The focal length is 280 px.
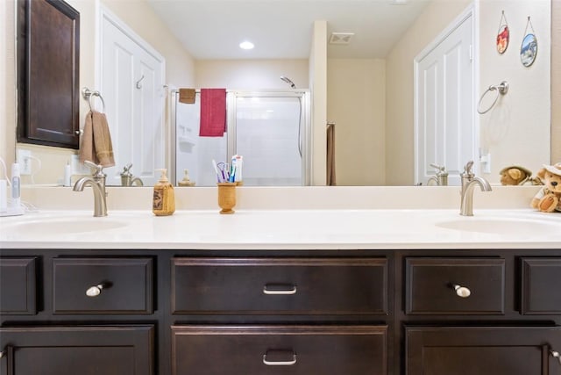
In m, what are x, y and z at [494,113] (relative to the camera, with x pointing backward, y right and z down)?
(-1.27, 0.96, -0.33)

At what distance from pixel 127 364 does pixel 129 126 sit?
0.96m

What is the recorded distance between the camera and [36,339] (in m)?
0.68

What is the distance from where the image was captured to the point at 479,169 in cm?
128

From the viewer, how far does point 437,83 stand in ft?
4.20

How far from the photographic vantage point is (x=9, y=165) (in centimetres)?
121

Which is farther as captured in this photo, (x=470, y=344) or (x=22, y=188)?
(x=22, y=188)

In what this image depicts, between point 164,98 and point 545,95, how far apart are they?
1692mm

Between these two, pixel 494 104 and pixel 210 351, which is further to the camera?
pixel 494 104

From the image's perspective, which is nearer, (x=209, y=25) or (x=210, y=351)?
(x=210, y=351)

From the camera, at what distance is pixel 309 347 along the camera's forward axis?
0.68 m

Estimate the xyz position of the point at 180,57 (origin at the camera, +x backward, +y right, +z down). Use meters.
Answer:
(-1.25, -0.44, -0.57)

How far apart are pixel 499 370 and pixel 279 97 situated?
114cm

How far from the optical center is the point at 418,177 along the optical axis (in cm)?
129

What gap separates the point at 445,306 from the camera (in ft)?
2.24

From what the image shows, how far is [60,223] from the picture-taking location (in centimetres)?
108

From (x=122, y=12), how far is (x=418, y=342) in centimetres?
166

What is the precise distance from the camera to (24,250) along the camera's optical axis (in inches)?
27.0

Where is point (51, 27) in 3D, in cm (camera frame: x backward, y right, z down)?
(-123, -100, -70)

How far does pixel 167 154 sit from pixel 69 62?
23.2 inches

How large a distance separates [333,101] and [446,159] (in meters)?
0.59
